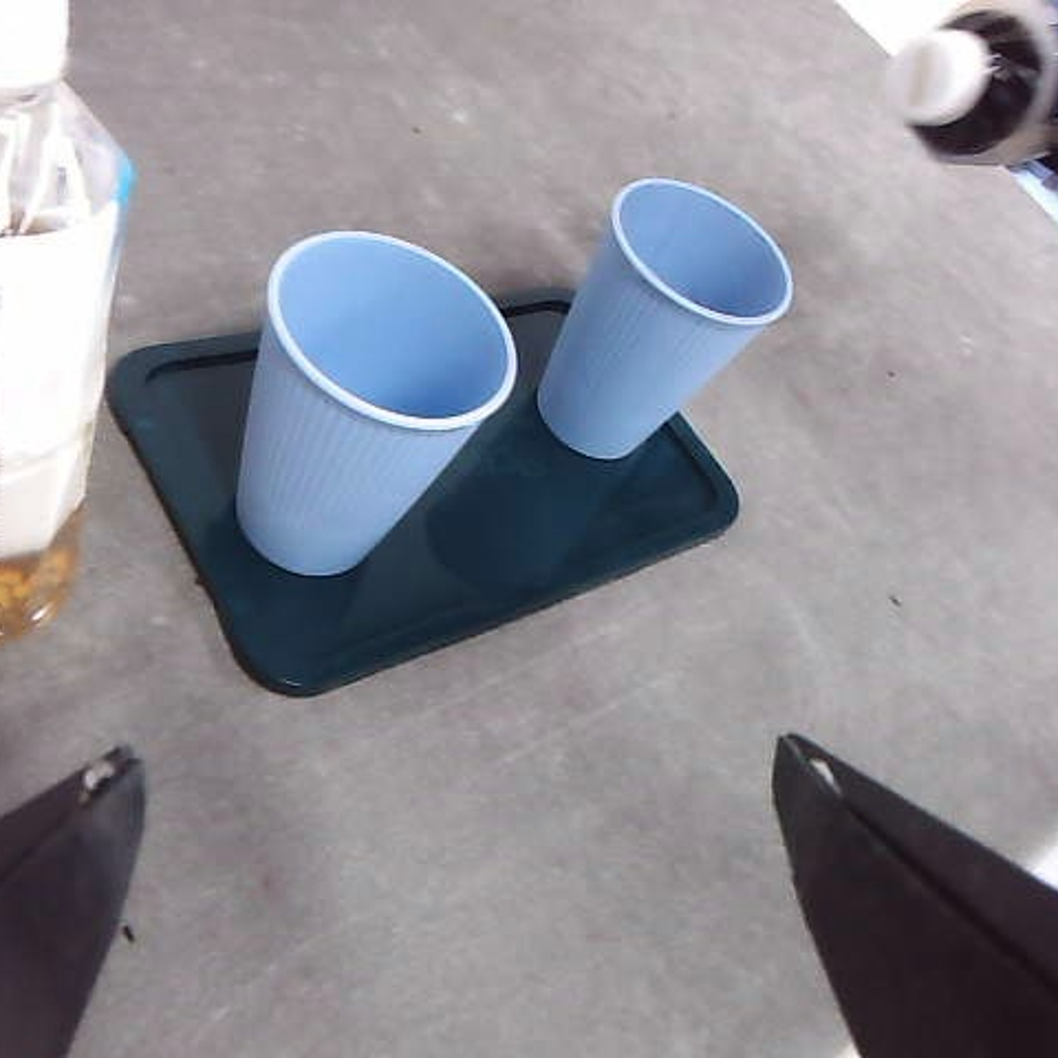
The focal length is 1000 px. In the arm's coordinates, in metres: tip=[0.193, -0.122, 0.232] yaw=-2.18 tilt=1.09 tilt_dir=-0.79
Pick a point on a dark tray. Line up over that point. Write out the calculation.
Dark tray: pixel (530, 523)
Going straight down, the gripper lands: below the picture
Offset right in the picture ≈ 0.097 m
Offset up in the picture ≈ 0.228 m
Picture right, in the arm's axes = (cos(yaw), sin(yaw)) = (cos(-2.18), sin(-2.18)) = (-0.572, -0.820)
Picture up, in the arm's axes = (-sin(yaw), cos(yaw)) = (0.820, -0.572)
Move = offset right · picture right + offset up · picture up = 0.097 · (-0.572, -0.820) + 0.228 · (0.820, -0.572) = (0.131, -0.210) m
Target = tip + move = (0.193, -0.122) + (0.131, -0.210) = (0.324, -0.332) m
Length of the move = √(0.131² + (-0.210)²) = 0.248 m
Lined up before moving (within 0.02 m)? 0.248 ≥ 0.02, so no
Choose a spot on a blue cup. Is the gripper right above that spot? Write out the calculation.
Blue cup: pixel (613, 364)
Going straight down, the gripper lands: below the picture
Offset right in the picture ≈ 0.114 m
Offset up in the picture ≈ 0.271 m
Picture right, in the arm's axes = (cos(yaw), sin(yaw)) = (cos(-2.18), sin(-2.18)) = (-0.572, -0.820)
Picture up, in the arm's axes = (-sin(yaw), cos(yaw)) = (0.820, -0.572)
Move = offset right · picture right + offset up · picture up = 0.114 · (-0.572, -0.820) + 0.271 · (0.820, -0.572) = (0.157, -0.248) m
Target = tip + move = (0.193, -0.122) + (0.157, -0.248) = (0.350, -0.370) m
Length of the move = √(0.157² + (-0.248)²) = 0.294 m
Lined up (within 0.02 m)? 0.294 ≥ 0.02, so no
